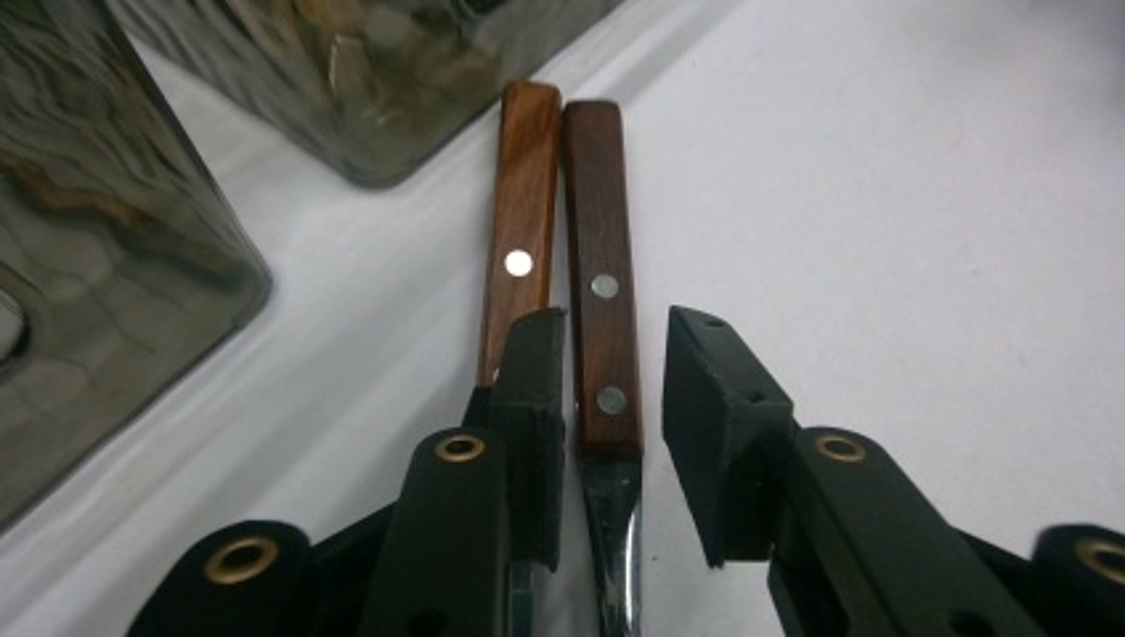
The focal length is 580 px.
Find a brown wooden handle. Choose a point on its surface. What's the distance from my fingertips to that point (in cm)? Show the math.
Where the fingertips would meet: pixel (612, 356), depth: about 11.4 cm
Brown wooden handle: pixel (606, 388), depth: about 11.8 cm
Ahead = object depth - fingertip depth = 11.8 - 11.4 = 0.4 cm
Right of the fingertips: about -0.1 cm
Down from the fingertips: about 0.7 cm
Straight-line distance = sqrt(ahead^2 + right^2 + down^2) = sqrt(0.4^2 + (-0.1)^2 + 0.7^2) = 0.8 cm
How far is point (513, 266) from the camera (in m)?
0.129
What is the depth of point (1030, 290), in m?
0.150
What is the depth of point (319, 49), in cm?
11.5
